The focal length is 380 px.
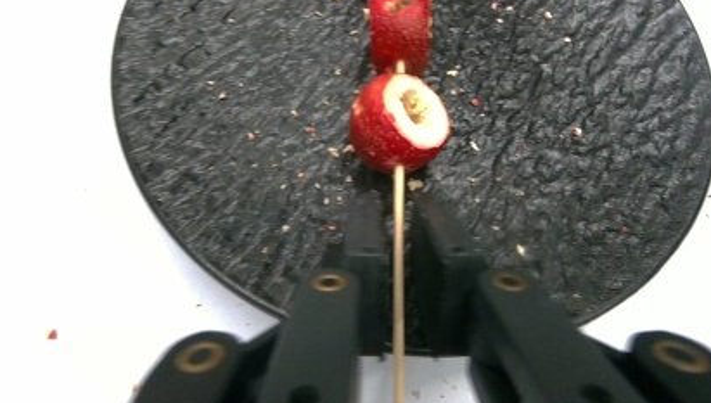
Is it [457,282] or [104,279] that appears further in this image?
[104,279]

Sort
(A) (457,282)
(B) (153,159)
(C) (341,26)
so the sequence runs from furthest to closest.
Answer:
1. (C) (341,26)
2. (B) (153,159)
3. (A) (457,282)

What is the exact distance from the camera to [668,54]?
0.139 meters

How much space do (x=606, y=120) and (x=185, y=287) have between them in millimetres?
158

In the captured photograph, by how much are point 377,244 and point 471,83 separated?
94mm

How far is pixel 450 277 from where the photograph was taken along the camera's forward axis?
73 mm

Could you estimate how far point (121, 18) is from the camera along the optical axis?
0.128 meters

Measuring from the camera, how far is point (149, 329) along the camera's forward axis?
0.117 metres

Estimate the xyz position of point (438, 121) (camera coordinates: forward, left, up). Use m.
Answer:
(0.100, -0.022, 0.021)

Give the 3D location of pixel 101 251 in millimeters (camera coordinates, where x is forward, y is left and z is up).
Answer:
(124, 85, -17)

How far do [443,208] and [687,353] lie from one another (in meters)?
0.050

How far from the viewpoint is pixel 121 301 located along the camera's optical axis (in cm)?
11.9

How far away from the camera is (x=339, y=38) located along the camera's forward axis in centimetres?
14.7

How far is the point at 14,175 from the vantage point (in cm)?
13.2

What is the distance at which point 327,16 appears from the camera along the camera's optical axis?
0.491ft

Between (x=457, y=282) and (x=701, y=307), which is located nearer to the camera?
(x=457, y=282)

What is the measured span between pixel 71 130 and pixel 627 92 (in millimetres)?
206
